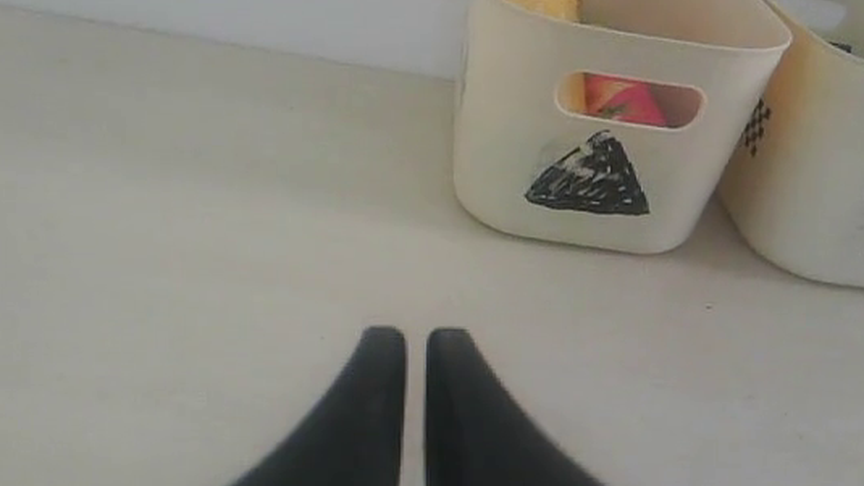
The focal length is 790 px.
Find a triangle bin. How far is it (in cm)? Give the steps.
Position in the image: (512, 107)
Endpoints: (462, 66), (753, 109)
Size in pixels = sqrt((753 - 462)^2 + (109 - 66)^2) = 294 px
Real size ≈ 16.5 cm
Depth = focal length * real size / size in pixels = 790 * 16.5 / 294 = 44.3 cm
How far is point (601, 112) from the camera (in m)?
0.505
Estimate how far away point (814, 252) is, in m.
0.483
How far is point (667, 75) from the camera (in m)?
0.415
